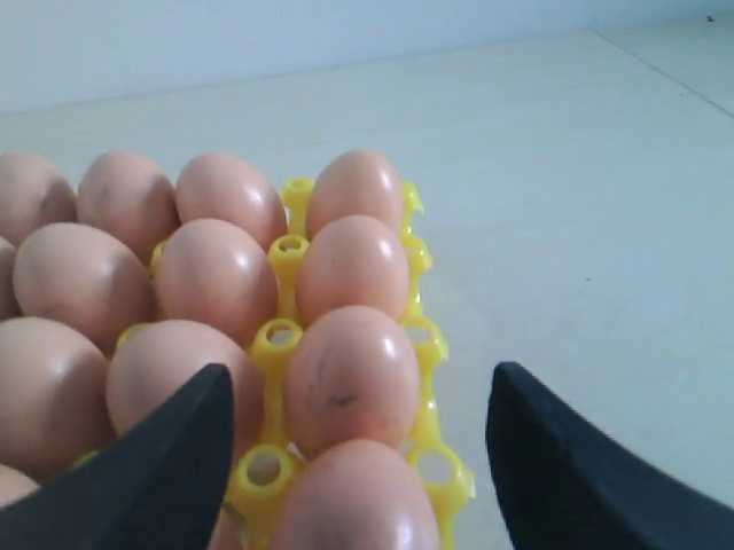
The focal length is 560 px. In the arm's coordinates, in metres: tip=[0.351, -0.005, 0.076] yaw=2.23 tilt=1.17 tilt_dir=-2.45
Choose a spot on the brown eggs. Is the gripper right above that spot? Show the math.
Brown eggs: at (350, 379)
Spot straight below the gripper: (367, 458)
Gap right in the picture ~ -0.005 m
Gap up in the picture ~ 0.028 m
Picture right, in the arm's axes = (cos(yaw), sin(yaw)) = (cos(2.23), sin(2.23)) = (-0.612, 0.790)
Picture up, in the arm's axes = (-sin(yaw), cos(yaw)) = (-0.790, -0.612)
Move = gap right * picture right + gap up * picture up = -0.005 * (-0.612, 0.790) + 0.028 * (-0.790, -0.612) = (-0.019, -0.021) m
Target = tip + move = (0.351, -0.005) + (-0.019, -0.021) = (0.332, -0.026) m
Length of the move = sqrt((-0.019)**2 + (-0.021)**2) = 0.028 m
Lined up (within 0.02 m)? 0.028 >= 0.02, so no
